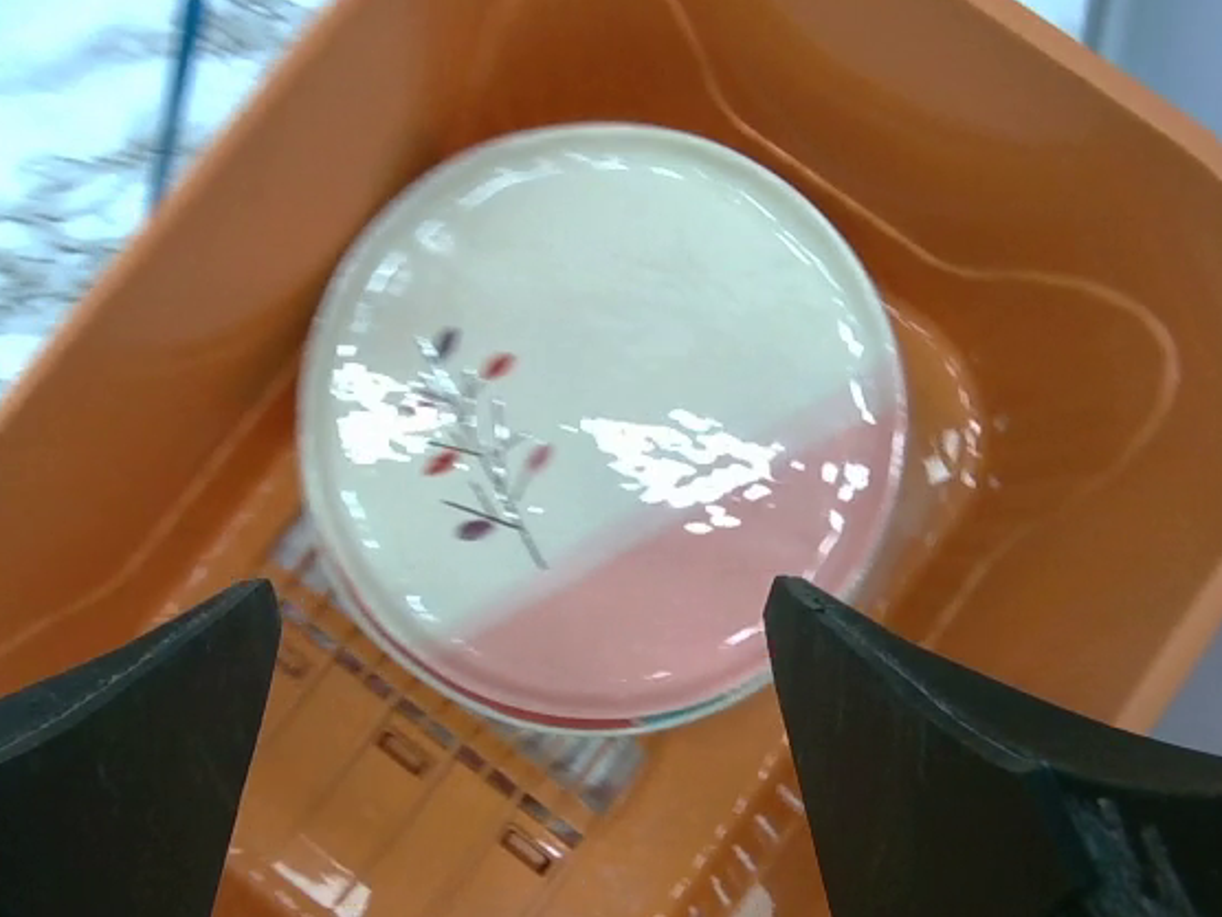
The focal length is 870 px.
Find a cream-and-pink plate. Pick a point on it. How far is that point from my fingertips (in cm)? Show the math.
Where the fingertips would meet: pixel (517, 600), depth ≈ 14.9 cm
Cream-and-pink plate: pixel (603, 392), depth ≈ 30.6 cm
Forward = object depth - fingertip depth = 30.6 - 14.9 = 15.7 cm
Right of the fingertips ≈ 2.4 cm
Down from the fingertips ≈ -5.3 cm
Straight-line distance = √(forward² + right² + down²) = √(15.7² + 2.4² + (-5.3)²) = 16.7 cm
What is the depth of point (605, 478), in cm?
30.4
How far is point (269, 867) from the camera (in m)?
0.346
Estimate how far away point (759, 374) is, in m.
0.301
